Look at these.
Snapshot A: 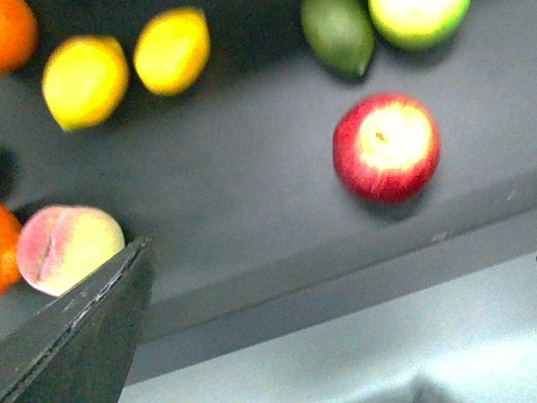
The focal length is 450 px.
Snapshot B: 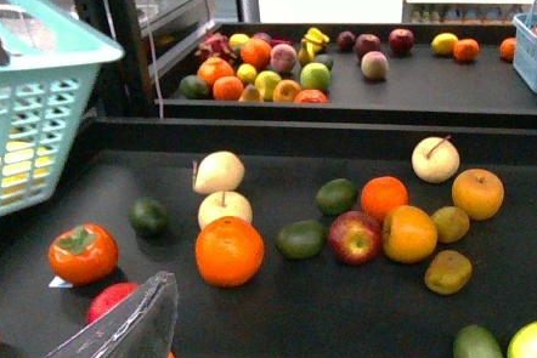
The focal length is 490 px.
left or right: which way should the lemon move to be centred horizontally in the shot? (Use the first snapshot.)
right

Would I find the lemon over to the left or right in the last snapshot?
right

